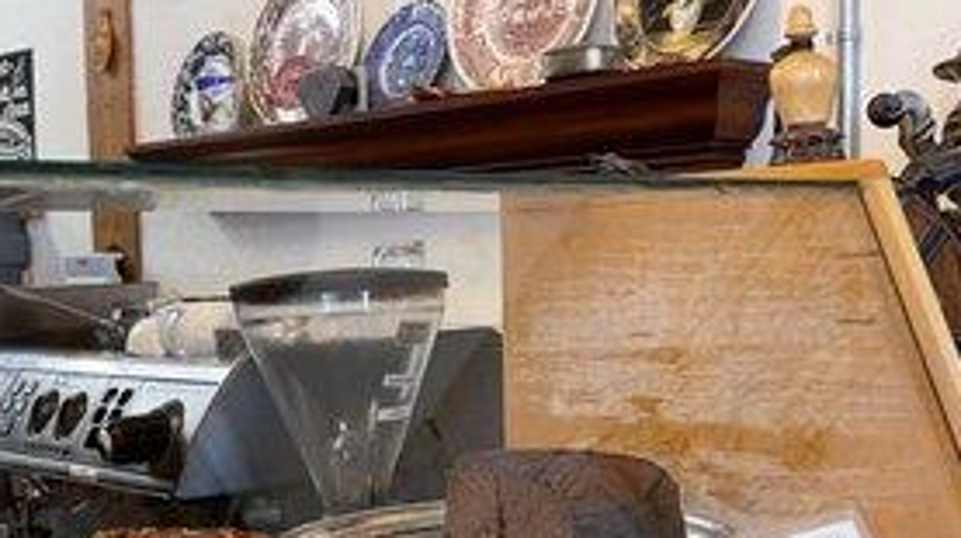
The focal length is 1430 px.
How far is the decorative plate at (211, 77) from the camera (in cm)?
263.1
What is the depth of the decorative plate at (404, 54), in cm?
221.3
